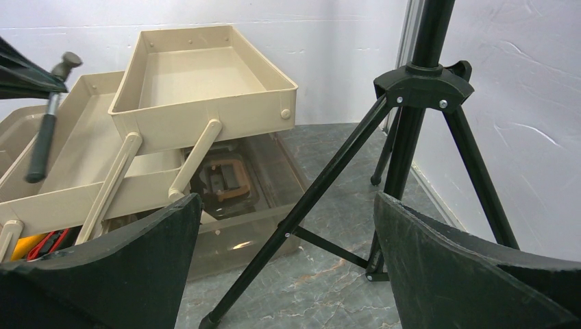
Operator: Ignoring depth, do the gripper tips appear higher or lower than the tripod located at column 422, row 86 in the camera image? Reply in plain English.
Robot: The gripper tips are lower in the camera image.
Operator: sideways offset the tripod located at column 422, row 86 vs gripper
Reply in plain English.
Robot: Best guess: 97 millimeters right.
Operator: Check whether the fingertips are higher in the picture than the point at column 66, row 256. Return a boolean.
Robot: True.
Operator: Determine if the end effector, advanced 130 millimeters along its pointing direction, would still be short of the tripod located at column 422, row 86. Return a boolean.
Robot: false
